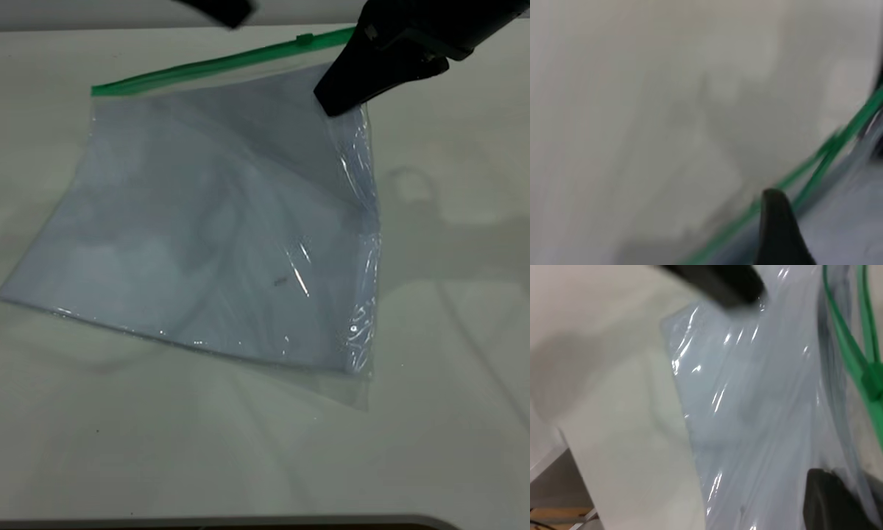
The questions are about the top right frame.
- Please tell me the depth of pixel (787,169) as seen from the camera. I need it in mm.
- Approximately 342 mm
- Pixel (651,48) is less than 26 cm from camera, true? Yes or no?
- No
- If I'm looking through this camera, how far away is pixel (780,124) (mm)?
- Approximately 354 mm
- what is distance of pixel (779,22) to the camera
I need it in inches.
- Approximately 15.4 in
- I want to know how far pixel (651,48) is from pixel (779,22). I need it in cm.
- Approximately 15.0 cm
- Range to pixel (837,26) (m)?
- Approximately 0.397 m
